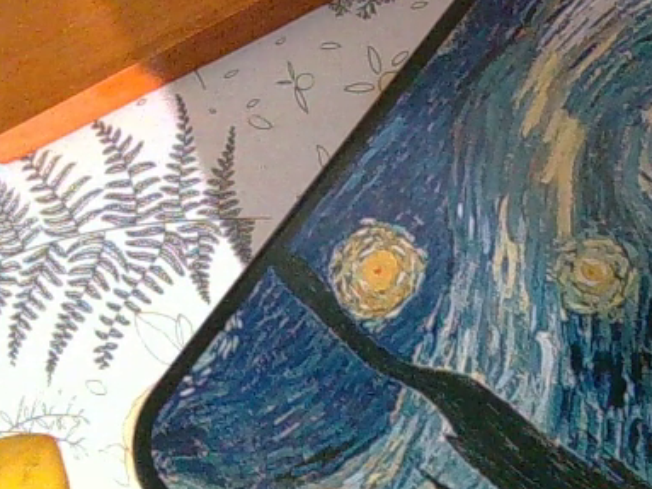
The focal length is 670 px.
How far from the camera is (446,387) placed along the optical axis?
0.354ft

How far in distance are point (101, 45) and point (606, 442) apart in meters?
0.216

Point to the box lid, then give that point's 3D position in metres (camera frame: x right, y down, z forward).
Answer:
(632, 152), at (0.050, -0.015, 0.103)

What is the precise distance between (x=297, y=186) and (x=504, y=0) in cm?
11.7

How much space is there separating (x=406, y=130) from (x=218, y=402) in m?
0.059

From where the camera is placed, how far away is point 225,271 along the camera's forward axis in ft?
0.744

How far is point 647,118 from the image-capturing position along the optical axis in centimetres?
10.3

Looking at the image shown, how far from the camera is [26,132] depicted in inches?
10.02

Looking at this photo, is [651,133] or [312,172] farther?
[312,172]

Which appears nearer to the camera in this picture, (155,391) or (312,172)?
(155,391)

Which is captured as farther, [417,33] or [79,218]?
[79,218]

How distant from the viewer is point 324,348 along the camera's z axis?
4.58 inches

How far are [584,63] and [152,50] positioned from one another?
0.552 feet

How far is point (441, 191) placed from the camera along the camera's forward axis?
11.4 centimetres

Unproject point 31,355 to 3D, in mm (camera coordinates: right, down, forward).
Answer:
(-106, 40, 249)

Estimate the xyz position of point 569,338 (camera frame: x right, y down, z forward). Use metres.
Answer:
(0.038, 0.015, 0.102)

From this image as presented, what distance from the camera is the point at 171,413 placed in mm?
125

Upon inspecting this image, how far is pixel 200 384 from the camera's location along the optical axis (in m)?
0.124
